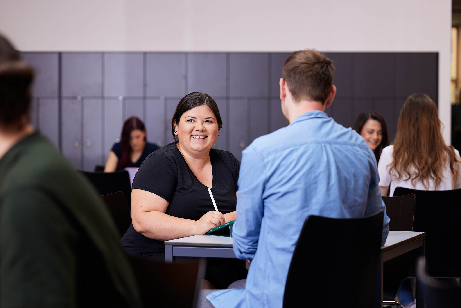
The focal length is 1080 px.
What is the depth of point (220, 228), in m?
3.68
